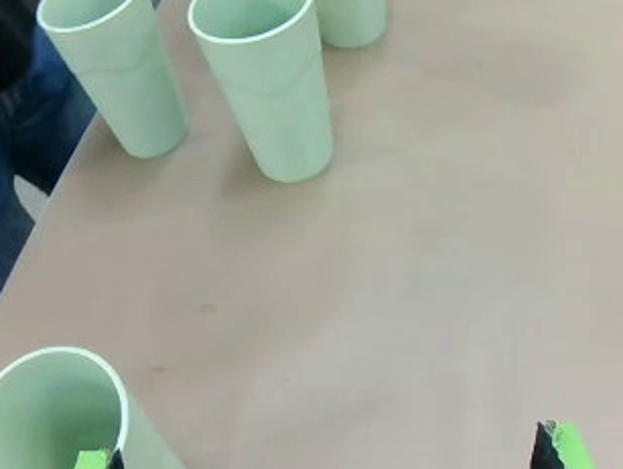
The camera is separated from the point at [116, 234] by 60.0 centimeters.
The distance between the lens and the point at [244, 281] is 55.2 centimeters.
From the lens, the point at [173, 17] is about 76.6 centimeters away.
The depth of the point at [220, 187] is 61.0 centimeters.
